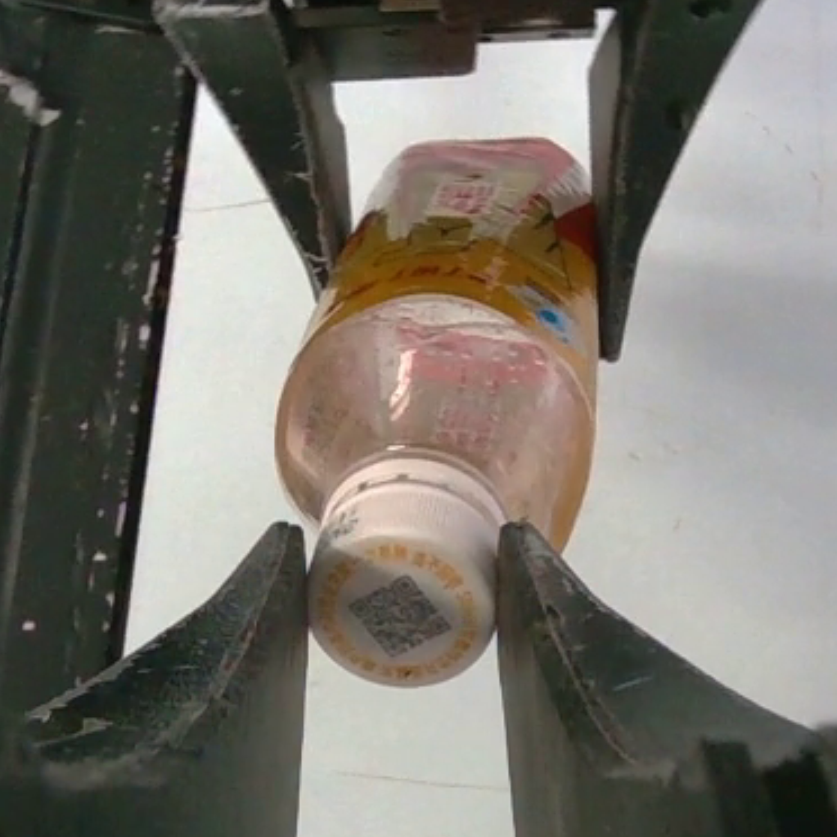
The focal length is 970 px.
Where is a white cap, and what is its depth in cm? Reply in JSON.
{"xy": [410, 520], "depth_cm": 13.9}
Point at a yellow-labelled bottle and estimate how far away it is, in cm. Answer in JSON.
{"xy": [437, 397], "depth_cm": 16.3}
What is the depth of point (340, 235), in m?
0.24
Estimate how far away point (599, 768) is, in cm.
7.1
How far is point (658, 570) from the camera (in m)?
0.45
